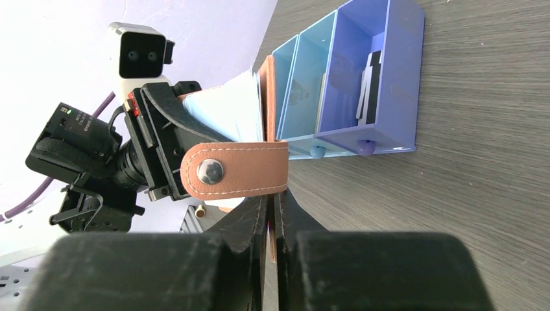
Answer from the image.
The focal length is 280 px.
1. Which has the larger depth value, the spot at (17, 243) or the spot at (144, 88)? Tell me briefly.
the spot at (17, 243)
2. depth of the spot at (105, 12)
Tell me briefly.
Roughly 59.1 centimetres.
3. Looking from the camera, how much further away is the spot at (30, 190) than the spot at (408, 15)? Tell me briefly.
Approximately 32.2 centimetres.
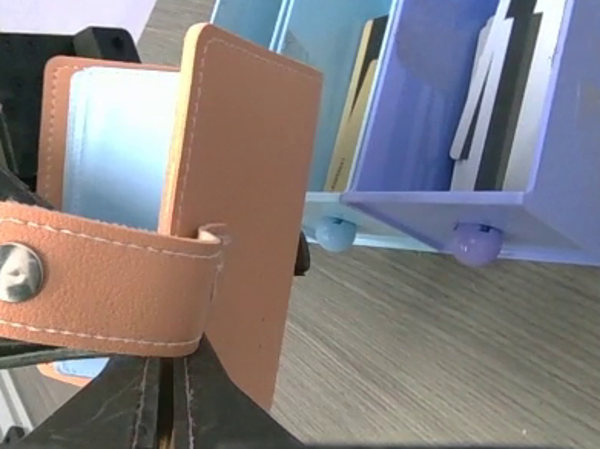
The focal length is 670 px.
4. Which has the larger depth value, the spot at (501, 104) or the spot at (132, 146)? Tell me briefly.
the spot at (501, 104)
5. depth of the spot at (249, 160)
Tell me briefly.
Roughly 13.2 centimetres.
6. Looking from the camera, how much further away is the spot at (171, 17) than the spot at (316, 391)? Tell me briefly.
Approximately 25.7 centimetres.
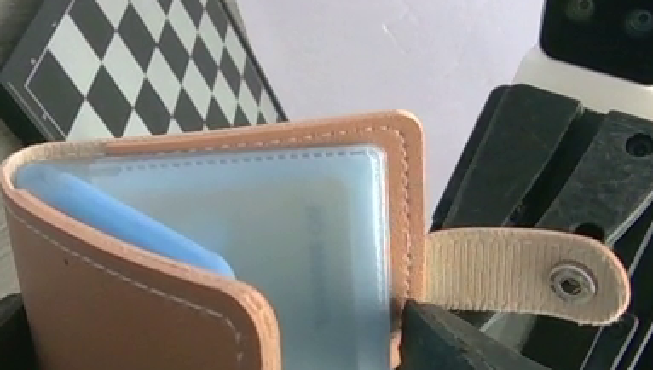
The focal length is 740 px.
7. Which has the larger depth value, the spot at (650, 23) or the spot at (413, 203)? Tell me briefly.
the spot at (650, 23)
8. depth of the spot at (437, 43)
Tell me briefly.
Roughly 74.4 centimetres.
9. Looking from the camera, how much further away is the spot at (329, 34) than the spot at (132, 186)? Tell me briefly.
Approximately 63.3 centimetres.
